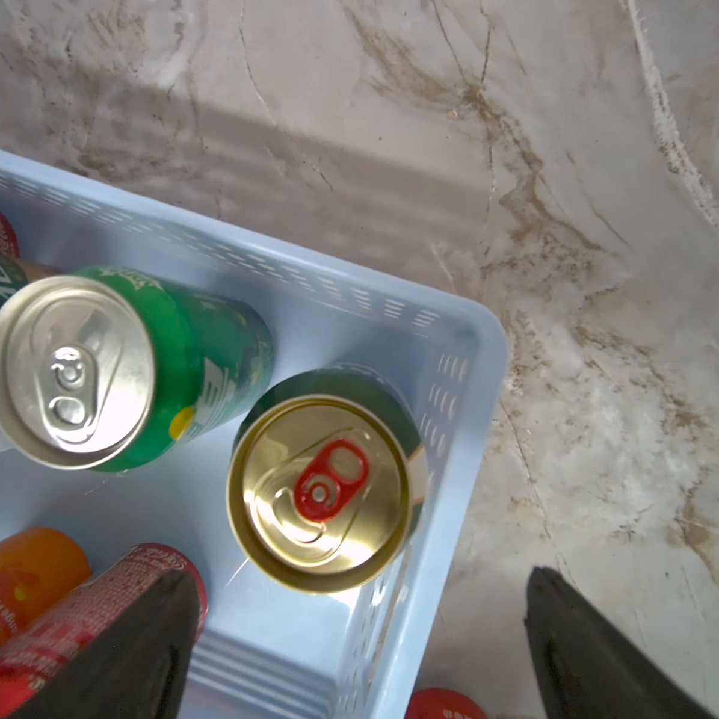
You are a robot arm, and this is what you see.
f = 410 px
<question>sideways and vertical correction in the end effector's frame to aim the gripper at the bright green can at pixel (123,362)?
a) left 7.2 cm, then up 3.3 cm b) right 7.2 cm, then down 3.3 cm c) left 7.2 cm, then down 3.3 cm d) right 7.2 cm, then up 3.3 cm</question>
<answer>a</answer>
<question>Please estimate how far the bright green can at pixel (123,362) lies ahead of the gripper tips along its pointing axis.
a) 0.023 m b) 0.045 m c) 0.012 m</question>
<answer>b</answer>
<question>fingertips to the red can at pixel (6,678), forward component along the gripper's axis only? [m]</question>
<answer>0.015 m</answer>
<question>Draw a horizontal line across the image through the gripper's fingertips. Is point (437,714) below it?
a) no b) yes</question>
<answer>b</answer>
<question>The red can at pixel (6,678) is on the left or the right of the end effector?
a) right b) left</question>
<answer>b</answer>
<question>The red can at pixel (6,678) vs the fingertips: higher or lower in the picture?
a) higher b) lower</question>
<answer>b</answer>
